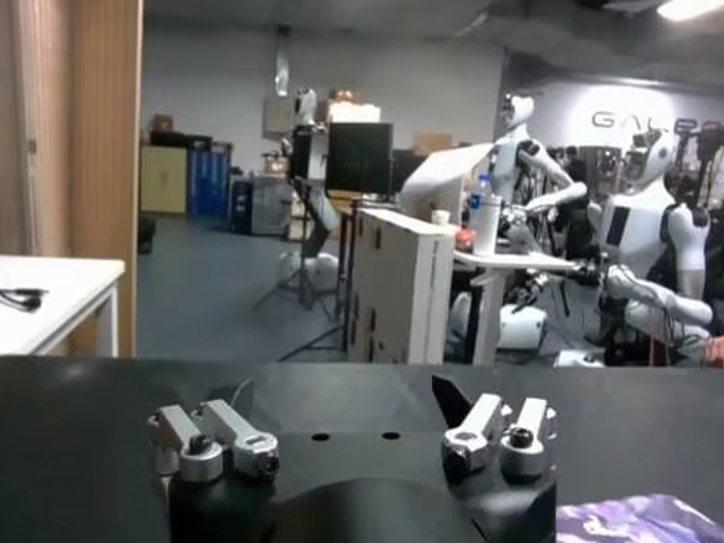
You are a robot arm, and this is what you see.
Prompt: Need depth of point (x=311, y=406) from the camera. Report lengths in millimetres.
Response: 481mm

Prompt: Estimate the distance between the camera and point (x=481, y=354). Report lengths in millimetres.
Response: 1725mm

Prompt: Give the depth of point (x=257, y=261) relative to the camera. Report lengths in millimetres.
Response: 3787mm

Prompt: how far away is point (x=681, y=462) from the camera in this shot
Report lengths in millimetres.
Response: 472mm

Prompt: closer one? point (x=227, y=496) / point (x=43, y=421)
Response: point (x=227, y=496)

Prompt: Tell me how far it is between point (x=360, y=304) and point (x=43, y=421). Report lengths in millimetres.
Response: 1550mm

Prompt: Would you say point (x=360, y=304) sits under 4000mm away from the camera? Write 1 for yes and 0 for no.
Response: 1

